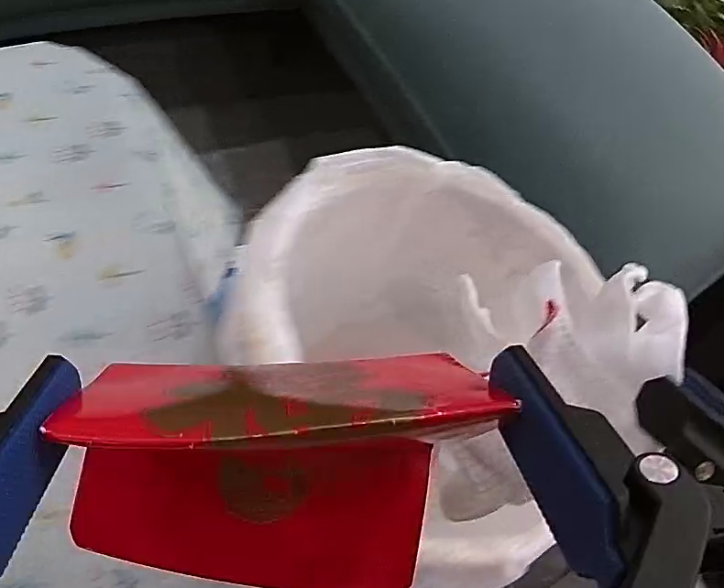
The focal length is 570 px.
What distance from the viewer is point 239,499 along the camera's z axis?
0.434 feet

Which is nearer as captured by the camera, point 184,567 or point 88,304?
point 184,567

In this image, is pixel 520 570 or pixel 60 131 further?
pixel 60 131

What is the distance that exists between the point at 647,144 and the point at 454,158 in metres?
0.249

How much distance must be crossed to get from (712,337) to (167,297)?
912mm

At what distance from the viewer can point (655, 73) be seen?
0.716m

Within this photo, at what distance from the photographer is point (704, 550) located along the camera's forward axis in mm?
63

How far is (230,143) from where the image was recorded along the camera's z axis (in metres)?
0.959

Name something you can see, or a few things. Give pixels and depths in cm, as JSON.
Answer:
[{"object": "floral tablecloth", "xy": [59, 189], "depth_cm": 29.7}, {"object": "white-lined trash bin", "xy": [369, 234], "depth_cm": 38.6}]

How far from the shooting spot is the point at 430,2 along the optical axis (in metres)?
0.664

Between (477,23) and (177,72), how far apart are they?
0.622 meters

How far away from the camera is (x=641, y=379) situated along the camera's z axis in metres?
0.170

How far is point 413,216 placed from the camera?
386 millimetres

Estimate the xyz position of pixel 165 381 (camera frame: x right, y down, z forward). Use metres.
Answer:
(-0.044, 0.021, 0.122)

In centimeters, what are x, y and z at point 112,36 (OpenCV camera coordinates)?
(-49.1, -50.5, 95.5)

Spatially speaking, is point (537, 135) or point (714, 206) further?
point (714, 206)

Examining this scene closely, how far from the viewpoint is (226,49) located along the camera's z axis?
1061 millimetres

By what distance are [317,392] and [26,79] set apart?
35.6 centimetres
